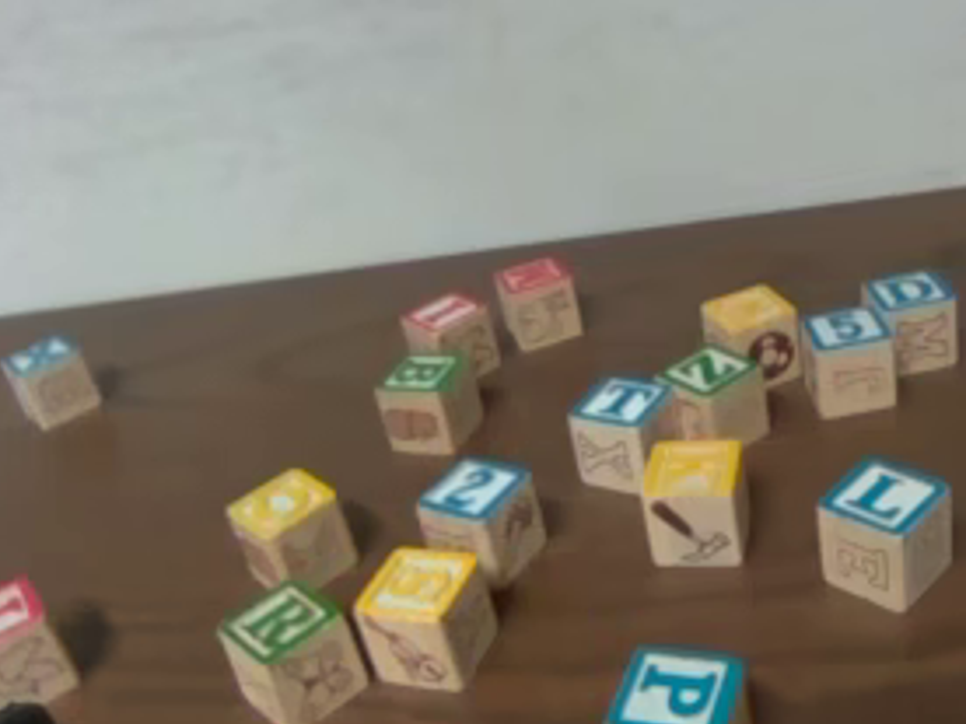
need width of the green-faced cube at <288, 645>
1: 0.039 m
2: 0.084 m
1
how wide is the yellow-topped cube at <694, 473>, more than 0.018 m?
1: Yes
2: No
1
